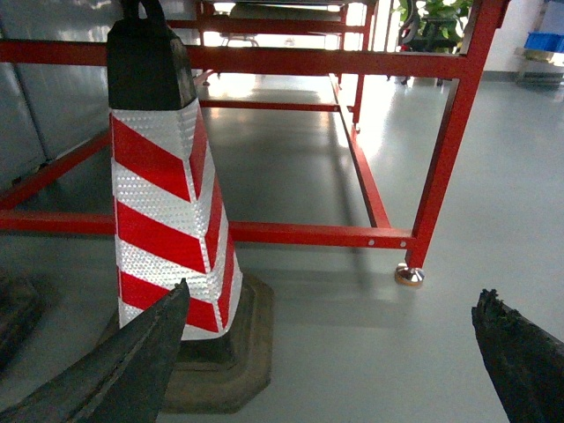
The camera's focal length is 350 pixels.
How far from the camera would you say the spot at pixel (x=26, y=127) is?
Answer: 1256 millimetres
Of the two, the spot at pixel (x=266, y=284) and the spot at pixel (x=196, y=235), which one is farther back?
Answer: the spot at pixel (x=266, y=284)
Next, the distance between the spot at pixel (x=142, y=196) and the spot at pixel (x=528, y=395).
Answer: 535 millimetres
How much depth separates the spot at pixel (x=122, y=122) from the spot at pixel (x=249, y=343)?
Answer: 245 millimetres
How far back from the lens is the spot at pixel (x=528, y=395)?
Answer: 78 millimetres
